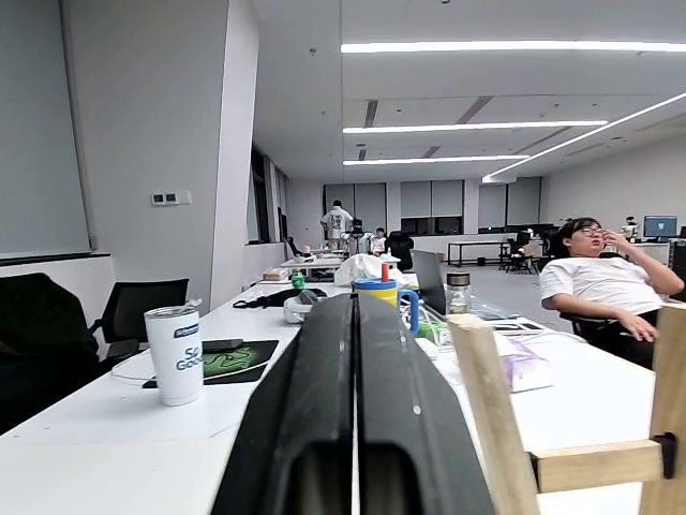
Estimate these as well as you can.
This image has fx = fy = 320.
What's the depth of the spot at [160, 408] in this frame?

0.567 m

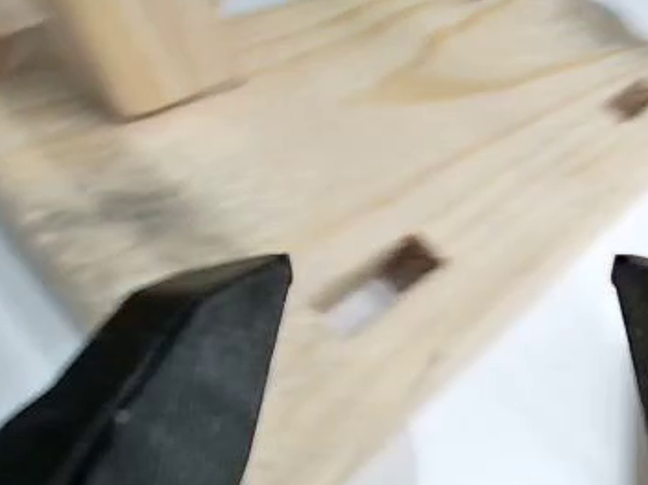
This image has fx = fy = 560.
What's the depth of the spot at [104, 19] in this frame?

0.136 m

